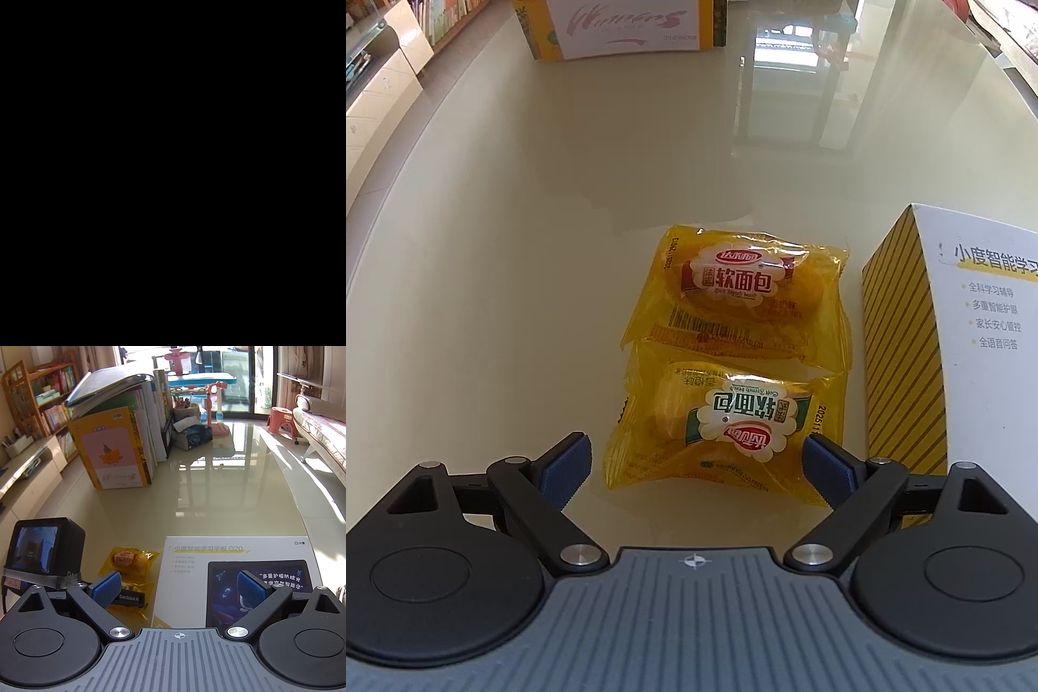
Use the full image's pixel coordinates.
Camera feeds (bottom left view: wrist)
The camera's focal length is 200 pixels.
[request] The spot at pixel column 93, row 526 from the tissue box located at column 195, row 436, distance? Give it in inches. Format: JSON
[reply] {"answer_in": 17.8}
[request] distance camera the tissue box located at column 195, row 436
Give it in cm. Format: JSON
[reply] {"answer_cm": 65.5}
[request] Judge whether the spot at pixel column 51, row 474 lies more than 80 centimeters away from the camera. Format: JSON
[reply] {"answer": true}
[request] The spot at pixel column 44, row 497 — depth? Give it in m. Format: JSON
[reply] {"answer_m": 1.244}
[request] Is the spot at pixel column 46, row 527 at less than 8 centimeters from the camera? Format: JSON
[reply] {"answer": false}
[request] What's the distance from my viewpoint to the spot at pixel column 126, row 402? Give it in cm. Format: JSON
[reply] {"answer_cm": 40.5}
